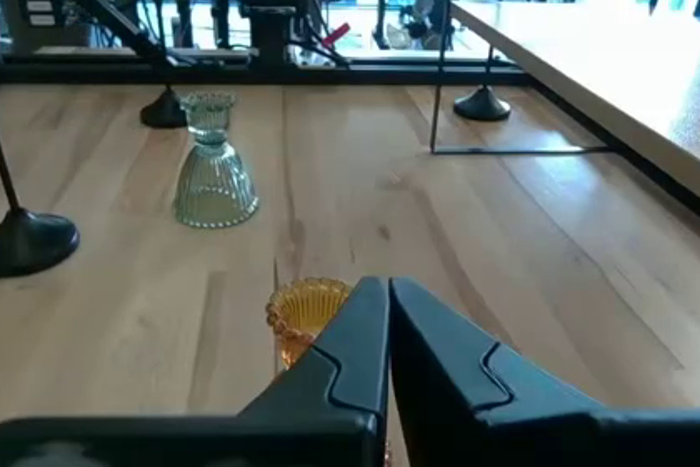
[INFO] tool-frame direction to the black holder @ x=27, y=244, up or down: Down
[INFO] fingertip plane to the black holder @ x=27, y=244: 9.4 inches
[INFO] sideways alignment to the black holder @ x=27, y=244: Left 8.9 inches
